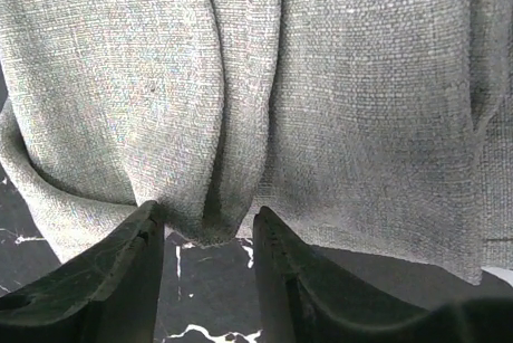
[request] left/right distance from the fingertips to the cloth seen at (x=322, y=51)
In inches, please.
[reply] right: 1.2 in
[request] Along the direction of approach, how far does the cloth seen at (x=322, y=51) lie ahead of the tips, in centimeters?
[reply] 1.5 cm
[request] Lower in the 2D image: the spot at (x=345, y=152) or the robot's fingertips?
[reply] the robot's fingertips
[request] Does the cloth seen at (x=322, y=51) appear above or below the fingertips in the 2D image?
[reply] above
